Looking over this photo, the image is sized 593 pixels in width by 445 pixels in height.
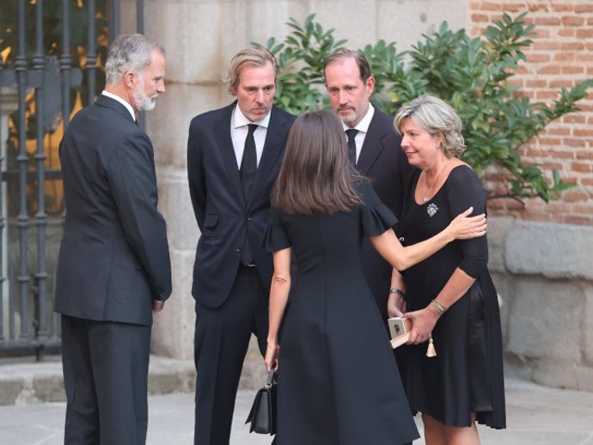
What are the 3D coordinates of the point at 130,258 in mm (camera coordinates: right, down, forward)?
(-650, 139, 10367)

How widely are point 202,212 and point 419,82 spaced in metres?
3.17

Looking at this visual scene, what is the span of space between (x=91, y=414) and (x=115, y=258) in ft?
2.45

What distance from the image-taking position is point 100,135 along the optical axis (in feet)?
33.6

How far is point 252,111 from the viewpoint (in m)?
11.2

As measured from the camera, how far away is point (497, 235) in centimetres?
1664

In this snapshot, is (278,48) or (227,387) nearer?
(227,387)

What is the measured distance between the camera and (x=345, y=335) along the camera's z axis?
9.90m

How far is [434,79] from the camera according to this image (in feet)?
50.4

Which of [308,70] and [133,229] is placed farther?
[308,70]

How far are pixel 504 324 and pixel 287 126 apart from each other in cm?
559

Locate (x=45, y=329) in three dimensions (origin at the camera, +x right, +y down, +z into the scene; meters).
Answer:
(-1.50, 0.64, 15.84)

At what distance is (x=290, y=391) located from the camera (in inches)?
393

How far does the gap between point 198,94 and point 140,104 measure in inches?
204

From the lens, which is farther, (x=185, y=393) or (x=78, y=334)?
(x=185, y=393)

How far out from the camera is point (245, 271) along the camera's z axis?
11234mm

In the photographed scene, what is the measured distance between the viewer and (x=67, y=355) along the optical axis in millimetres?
10742

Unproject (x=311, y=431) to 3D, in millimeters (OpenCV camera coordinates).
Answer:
(56, 785, 9953)

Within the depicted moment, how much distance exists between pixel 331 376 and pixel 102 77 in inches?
263

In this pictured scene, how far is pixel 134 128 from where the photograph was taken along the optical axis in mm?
10297

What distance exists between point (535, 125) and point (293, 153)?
5.63m
